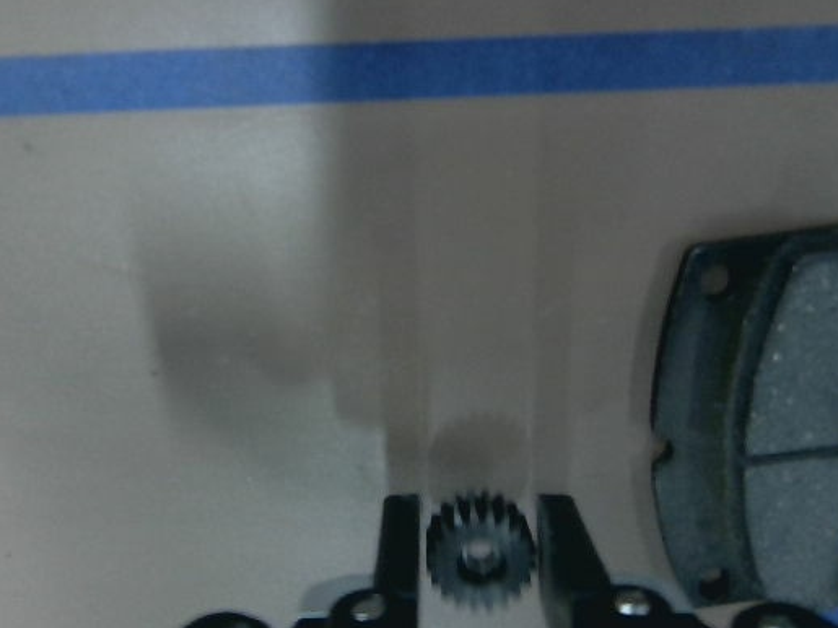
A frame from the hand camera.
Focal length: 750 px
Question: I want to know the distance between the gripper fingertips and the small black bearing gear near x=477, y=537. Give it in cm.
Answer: roughly 1.2 centimetres

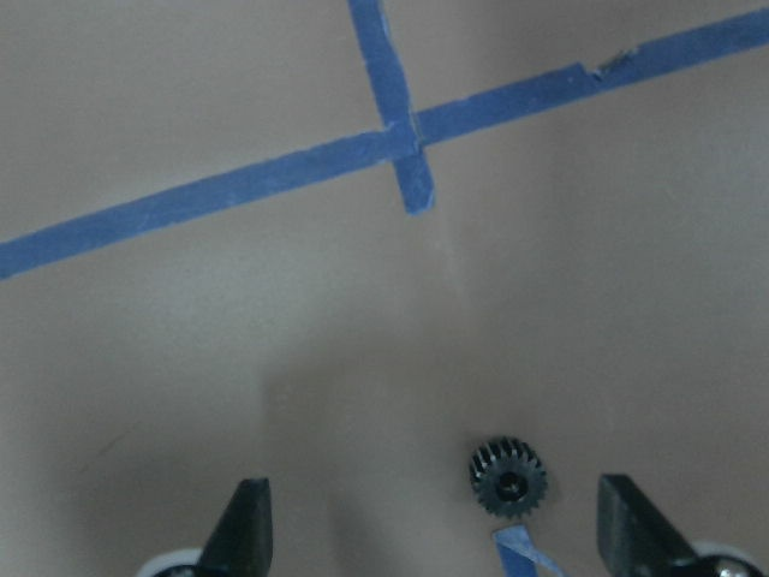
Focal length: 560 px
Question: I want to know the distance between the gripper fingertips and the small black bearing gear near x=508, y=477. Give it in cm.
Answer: roughly 2.4 centimetres

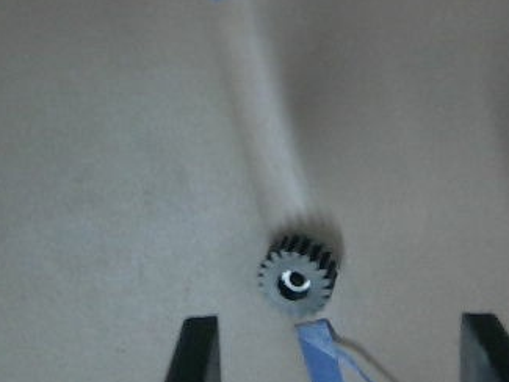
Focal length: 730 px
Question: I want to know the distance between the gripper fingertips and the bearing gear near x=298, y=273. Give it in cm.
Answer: roughly 5.7 centimetres

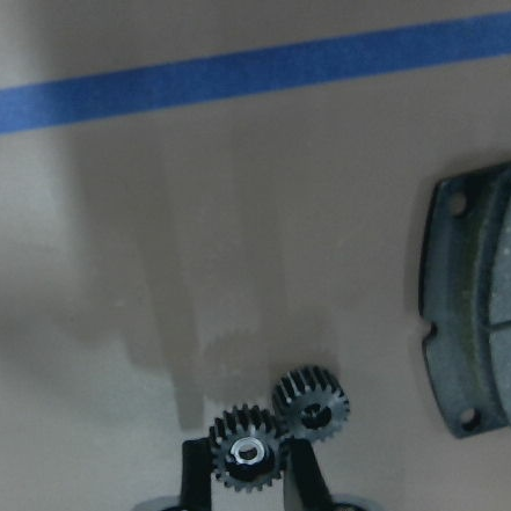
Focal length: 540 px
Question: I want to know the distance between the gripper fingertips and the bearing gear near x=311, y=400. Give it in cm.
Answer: roughly 2.9 centimetres

